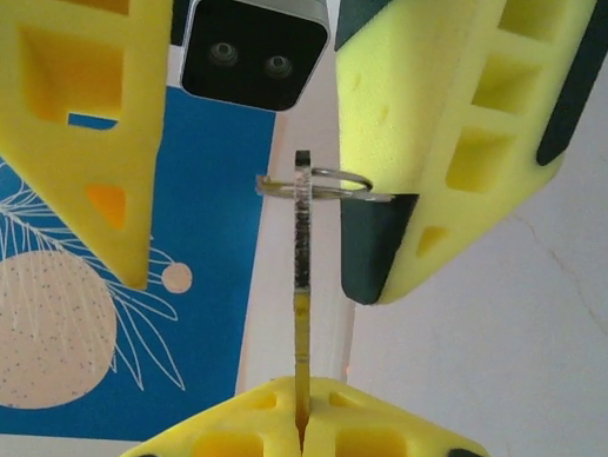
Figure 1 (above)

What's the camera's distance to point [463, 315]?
355 millimeters
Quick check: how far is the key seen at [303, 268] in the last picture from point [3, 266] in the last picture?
547 millimeters
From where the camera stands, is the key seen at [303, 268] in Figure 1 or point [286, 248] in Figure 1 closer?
The key seen at [303, 268] in Figure 1
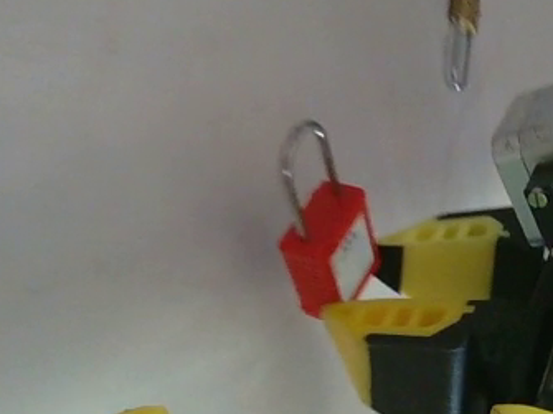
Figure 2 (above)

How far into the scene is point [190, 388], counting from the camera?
261 millimeters
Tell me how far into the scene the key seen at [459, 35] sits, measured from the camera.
450 millimeters
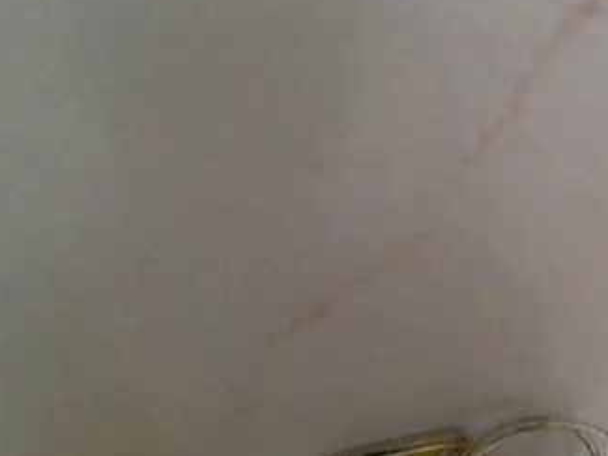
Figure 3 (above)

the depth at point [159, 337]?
86 millimeters
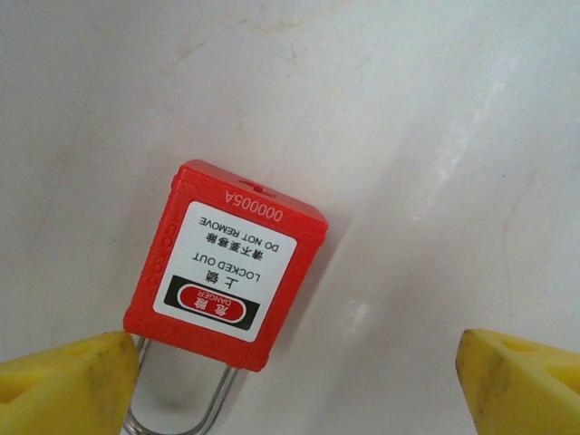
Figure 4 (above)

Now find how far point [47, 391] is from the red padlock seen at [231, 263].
43 millimeters
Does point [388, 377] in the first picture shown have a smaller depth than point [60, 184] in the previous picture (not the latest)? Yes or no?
No
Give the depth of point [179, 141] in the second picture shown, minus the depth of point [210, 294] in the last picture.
169 millimeters
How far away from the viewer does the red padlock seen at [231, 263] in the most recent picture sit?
87 millimeters
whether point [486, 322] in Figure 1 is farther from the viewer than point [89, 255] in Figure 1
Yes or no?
No
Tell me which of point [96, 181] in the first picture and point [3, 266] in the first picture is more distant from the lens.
Point [3, 266] in the first picture
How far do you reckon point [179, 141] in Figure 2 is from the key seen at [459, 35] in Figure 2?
272 millimeters
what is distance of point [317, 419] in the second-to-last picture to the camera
90 millimeters
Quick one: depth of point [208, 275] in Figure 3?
85 millimeters
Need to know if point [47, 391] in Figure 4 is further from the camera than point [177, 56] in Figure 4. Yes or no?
No
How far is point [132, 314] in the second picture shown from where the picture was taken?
240 millimeters
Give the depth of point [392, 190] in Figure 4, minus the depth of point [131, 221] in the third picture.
24 millimeters
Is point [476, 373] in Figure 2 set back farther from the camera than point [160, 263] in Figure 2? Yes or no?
No
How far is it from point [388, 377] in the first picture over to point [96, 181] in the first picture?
439 millimeters
